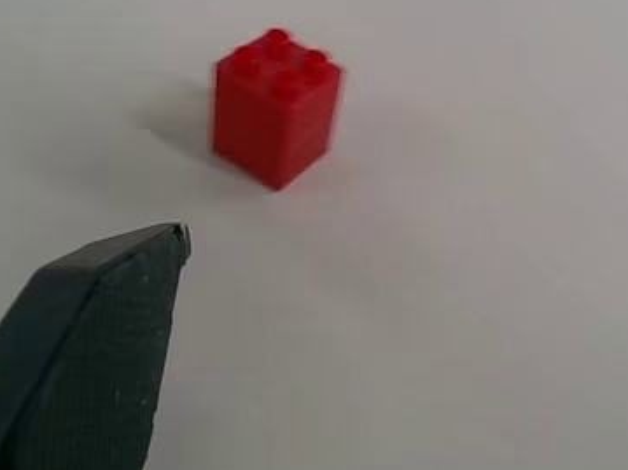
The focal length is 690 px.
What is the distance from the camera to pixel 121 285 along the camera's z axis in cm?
8.1

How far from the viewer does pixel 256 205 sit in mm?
240

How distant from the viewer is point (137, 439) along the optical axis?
84mm

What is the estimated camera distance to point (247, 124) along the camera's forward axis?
233 mm

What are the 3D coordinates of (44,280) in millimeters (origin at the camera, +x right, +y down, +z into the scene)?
(-29, 5, 77)

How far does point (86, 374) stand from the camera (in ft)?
0.232

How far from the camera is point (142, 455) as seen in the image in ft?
0.282

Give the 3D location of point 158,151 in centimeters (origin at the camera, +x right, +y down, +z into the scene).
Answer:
(-5.5, -3.1, 25.3)

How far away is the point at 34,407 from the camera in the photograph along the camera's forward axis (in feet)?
0.203

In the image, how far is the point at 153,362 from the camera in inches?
3.59

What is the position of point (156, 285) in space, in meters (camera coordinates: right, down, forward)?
(-0.020, 0.006, 0.093)

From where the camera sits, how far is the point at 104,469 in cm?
7.4
